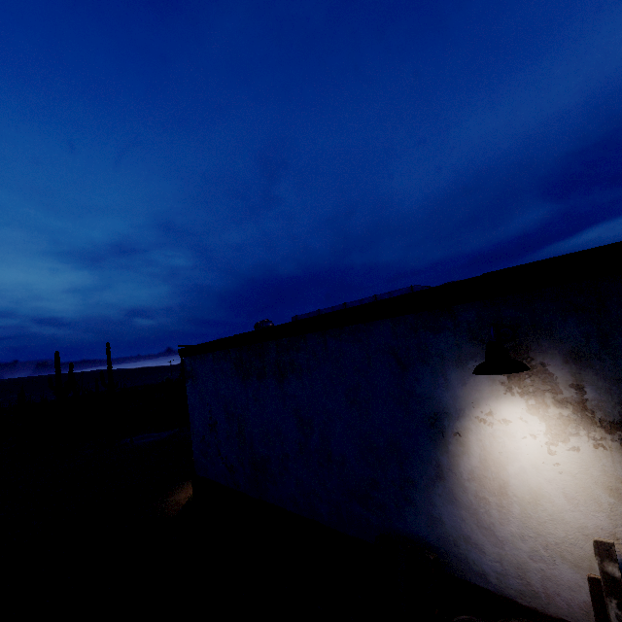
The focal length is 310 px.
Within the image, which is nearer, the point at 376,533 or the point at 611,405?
the point at 611,405

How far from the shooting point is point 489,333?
3.38 m

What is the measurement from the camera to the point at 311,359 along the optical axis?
5.27 meters

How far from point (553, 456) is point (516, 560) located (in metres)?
1.24

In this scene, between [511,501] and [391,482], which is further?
[391,482]

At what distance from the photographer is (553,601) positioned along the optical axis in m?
3.05

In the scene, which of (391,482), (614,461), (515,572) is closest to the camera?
(614,461)

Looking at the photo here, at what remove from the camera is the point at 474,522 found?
139 inches

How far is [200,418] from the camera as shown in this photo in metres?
8.17

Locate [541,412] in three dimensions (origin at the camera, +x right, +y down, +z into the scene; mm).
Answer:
(2282, 1004, 3074)

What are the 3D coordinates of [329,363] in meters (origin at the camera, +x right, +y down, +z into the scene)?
(0.30, 0.85, 4.99)

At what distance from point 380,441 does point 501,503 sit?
151 centimetres

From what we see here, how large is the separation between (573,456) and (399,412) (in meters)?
1.78

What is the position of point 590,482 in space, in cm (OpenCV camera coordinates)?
(255, 157, 284)

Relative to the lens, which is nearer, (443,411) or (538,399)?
(538,399)

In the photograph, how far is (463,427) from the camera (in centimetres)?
360

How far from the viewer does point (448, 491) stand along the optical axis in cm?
373

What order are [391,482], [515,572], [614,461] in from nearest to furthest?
[614,461] → [515,572] → [391,482]

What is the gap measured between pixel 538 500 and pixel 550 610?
1.07 metres

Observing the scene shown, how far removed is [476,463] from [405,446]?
864 mm

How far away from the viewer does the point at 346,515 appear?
4836 millimetres

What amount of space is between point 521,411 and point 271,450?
4.47m

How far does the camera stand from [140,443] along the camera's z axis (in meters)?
19.5
